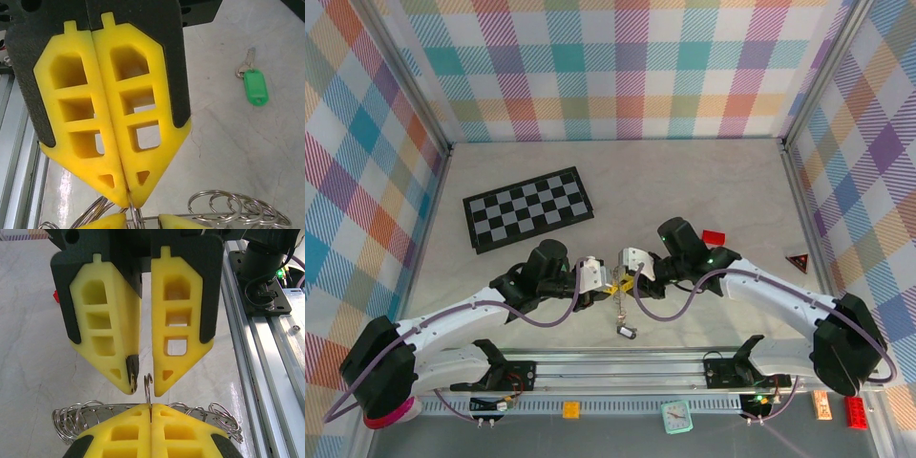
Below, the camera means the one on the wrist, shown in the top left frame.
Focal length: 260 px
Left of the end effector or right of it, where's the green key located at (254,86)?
right

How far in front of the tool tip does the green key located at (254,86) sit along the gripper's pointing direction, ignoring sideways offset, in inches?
8.4

